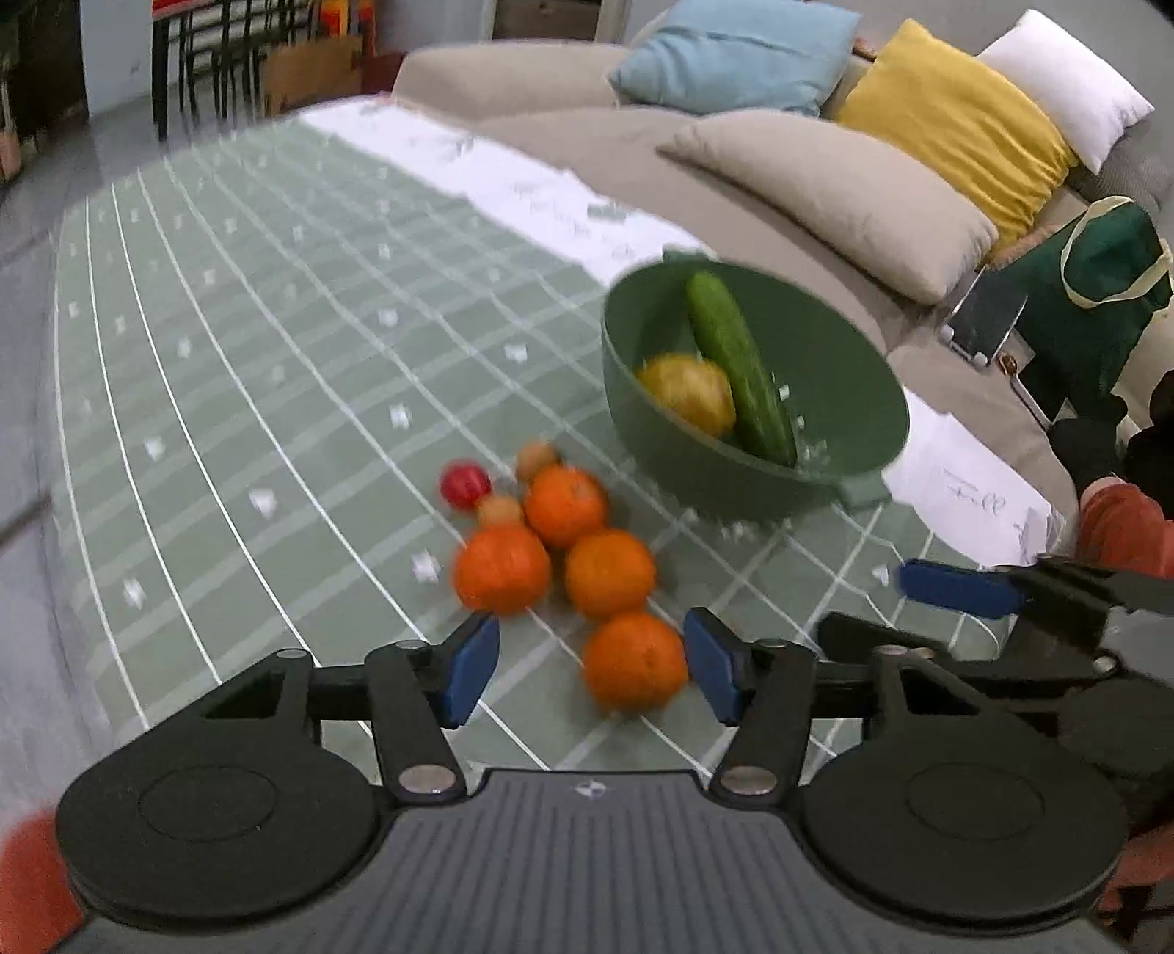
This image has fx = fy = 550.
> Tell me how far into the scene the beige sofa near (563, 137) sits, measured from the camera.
About 68.1 centimetres
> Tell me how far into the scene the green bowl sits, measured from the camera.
About 26.4 centimetres
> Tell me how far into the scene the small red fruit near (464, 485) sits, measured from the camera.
About 27.8 centimetres
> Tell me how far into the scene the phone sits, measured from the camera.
About 50.1 centimetres
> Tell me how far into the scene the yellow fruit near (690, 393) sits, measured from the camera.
About 29.1 centimetres
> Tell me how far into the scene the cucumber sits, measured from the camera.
About 32.3 centimetres
